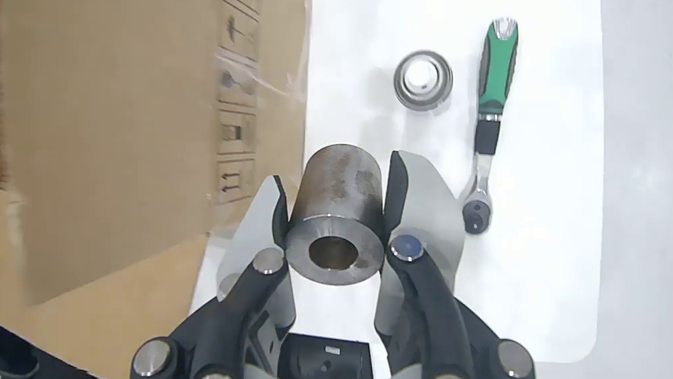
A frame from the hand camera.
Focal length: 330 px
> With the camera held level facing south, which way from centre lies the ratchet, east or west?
west
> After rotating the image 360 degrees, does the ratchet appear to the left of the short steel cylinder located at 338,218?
no
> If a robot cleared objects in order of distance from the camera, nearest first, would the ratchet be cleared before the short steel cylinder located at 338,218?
no
